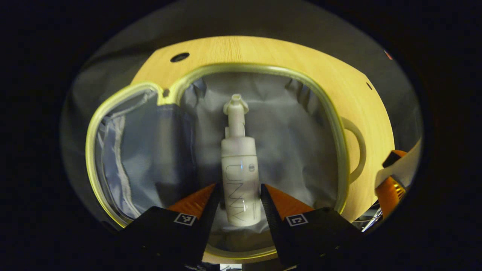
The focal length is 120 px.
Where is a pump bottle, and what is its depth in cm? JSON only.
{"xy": [240, 180], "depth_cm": 12.0}
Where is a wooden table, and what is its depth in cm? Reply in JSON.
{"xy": [263, 51], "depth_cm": 27.0}
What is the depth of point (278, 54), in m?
0.27
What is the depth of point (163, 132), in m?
0.11
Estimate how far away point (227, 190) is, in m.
0.12
